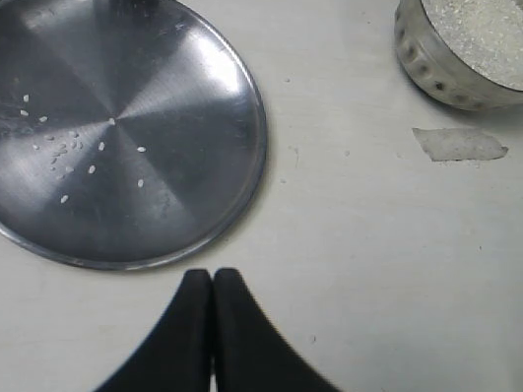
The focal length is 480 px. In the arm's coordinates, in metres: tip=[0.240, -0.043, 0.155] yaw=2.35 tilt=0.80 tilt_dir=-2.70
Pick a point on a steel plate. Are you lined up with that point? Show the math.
Steel plate: at (179, 81)
Where the gripper would land if it went straight down: (111, 343)
Offset right in the image ≈ 0.034 m
Offset up in the image ≈ 0.171 m
Image right, in the arm's axes = (cos(yaw), sin(yaw)) = (cos(2.35), sin(2.35)) = (-0.703, 0.711)
Image up, in the arm's axes = (-sin(yaw), cos(yaw)) = (-0.711, -0.703)
Move = offset right × image right + offset up × image up = 0.034 × (-0.703, 0.711) + 0.171 × (-0.711, -0.703) = (-0.145, -0.096) m
Target = tip + move = (0.240, -0.043) + (-0.145, -0.096) = (0.095, -0.139) m
Distance to move = √((-0.145)² + (-0.096)²) = 0.174 m
Lined up (within 0.02 m)? 0.174 ≥ 0.02, so no
